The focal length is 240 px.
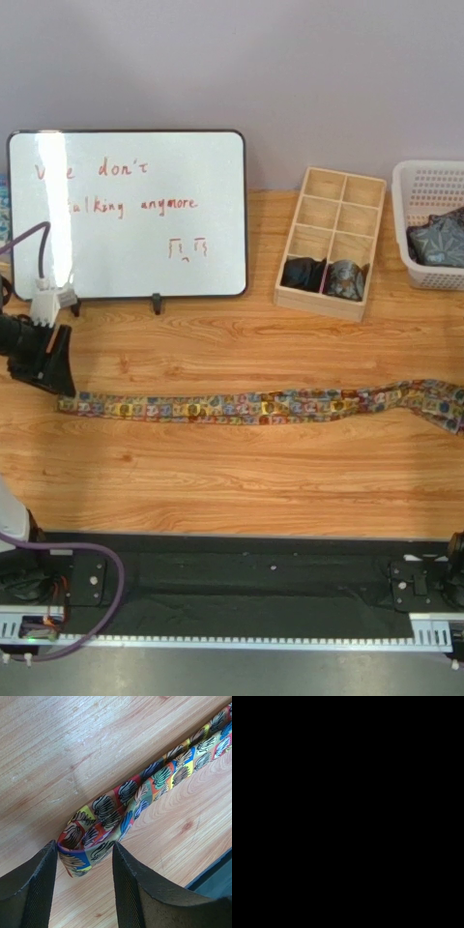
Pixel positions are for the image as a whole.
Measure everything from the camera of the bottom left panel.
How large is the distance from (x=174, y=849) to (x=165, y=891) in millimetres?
199

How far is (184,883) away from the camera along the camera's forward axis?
13.11 inches

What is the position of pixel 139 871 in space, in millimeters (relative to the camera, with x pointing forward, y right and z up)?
(97, 9, -24)

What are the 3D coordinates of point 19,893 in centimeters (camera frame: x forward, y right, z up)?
(6.7, -2.9, -2.4)

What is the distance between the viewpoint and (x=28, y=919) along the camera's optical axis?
0.221ft

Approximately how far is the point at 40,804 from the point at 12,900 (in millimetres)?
95

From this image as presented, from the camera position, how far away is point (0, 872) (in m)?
0.149

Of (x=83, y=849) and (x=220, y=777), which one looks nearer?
(x=83, y=849)

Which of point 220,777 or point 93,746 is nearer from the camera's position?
point 93,746

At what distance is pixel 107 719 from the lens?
0.144m

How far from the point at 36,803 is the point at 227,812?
9.47 inches

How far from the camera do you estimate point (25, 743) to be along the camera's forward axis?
4.78 inches

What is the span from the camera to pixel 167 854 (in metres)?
0.266

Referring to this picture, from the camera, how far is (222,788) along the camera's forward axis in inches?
10.46

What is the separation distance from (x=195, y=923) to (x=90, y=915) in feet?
0.706

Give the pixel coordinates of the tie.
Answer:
[95, 831]

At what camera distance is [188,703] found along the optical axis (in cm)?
17.8

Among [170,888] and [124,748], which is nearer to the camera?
[170,888]
